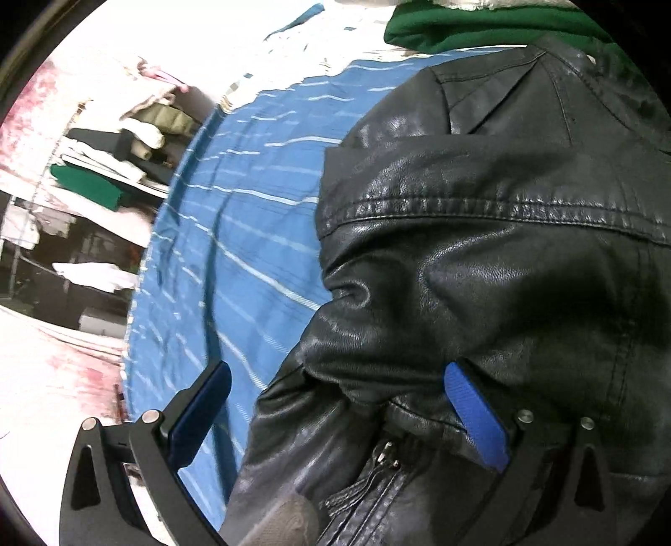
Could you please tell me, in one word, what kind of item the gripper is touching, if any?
Jacket
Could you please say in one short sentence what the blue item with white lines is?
It is a piece of fabric that looks like a bed sheet.
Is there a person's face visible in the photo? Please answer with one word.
No
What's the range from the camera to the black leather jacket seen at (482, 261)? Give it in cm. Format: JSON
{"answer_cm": 8}
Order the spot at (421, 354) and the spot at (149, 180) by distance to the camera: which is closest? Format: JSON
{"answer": "spot at (421, 354)"}
